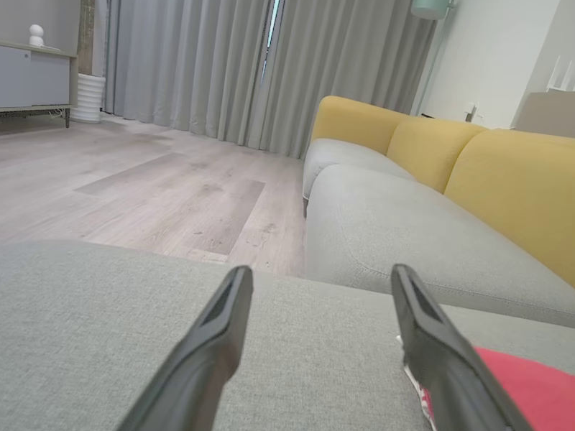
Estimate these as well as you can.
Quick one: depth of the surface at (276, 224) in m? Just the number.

1.69

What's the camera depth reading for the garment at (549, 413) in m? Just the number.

0.21

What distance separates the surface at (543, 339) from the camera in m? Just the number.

0.39

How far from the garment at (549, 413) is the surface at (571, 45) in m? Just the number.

2.06

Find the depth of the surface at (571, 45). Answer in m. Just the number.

1.60

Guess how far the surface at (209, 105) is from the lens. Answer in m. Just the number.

3.61

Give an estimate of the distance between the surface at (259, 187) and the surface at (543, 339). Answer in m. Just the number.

1.97

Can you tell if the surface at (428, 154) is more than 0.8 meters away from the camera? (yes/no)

Yes.

